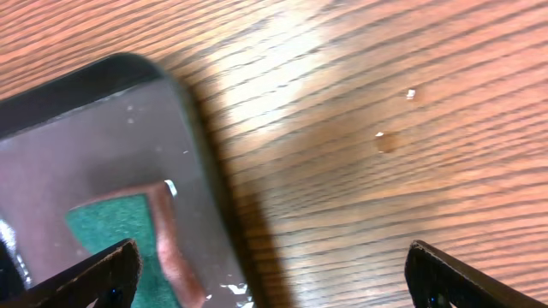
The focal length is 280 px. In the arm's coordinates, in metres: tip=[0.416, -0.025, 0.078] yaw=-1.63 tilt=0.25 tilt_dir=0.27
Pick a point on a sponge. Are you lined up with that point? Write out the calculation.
Sponge: pixel (111, 226)
Going straight down, the gripper lands at: (283, 183)
Gap right in the image: about -0.097 m
Gap up in the image: about -0.020 m
Image right, in the arm's axes = (cos(yaw), sin(yaw)) = (cos(-1.63), sin(-1.63)) = (-0.059, -0.998)
Image up, in the arm's axes = (-sin(yaw), cos(yaw)) = (0.998, -0.059)
Move = gap right * image right + gap up * image up = -0.097 * (-0.059, -0.998) + (-0.020) * (0.998, -0.059) = (-0.014, 0.098) m
Goal = tip + move = (0.416, -0.025) + (-0.014, 0.098) = (0.402, 0.073) m
Distance to move = sqrt((-0.014)^2 + 0.098^2) = 0.099 m
Lined up (within 0.02 m)? 0.099 >= 0.02, so no
